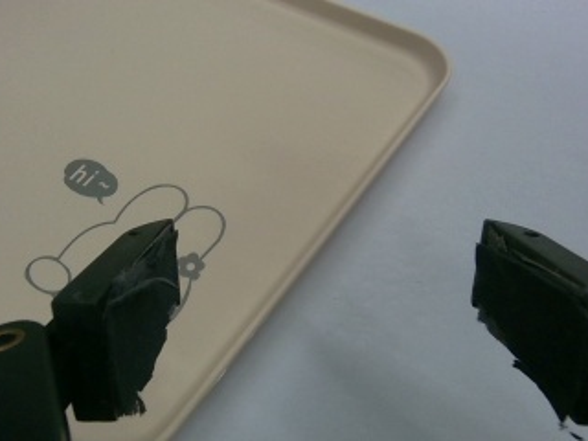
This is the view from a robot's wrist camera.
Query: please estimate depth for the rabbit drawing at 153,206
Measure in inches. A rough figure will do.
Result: 7 inches.
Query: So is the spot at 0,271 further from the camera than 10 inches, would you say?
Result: No.
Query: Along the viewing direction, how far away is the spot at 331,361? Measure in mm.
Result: 148 millimetres.
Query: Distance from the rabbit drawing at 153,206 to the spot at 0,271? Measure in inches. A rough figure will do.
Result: 3 inches.
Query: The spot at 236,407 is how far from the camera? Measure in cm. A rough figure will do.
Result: 14 centimetres.
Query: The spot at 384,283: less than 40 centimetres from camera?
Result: Yes.
